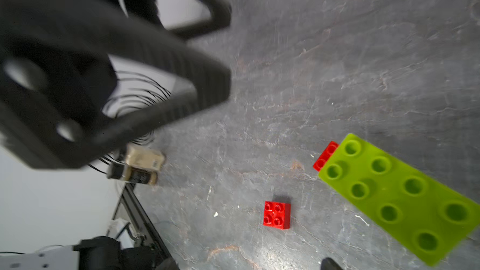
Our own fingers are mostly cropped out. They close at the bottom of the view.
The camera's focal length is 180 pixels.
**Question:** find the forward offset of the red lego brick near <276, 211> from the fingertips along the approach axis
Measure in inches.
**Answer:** approx. 4.9 in

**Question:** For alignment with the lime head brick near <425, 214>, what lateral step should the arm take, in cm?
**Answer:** right by 7.8 cm

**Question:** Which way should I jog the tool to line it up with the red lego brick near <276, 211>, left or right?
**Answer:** right

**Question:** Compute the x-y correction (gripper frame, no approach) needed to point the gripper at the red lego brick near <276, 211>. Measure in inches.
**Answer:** right by 1.4 in, down by 2.9 in

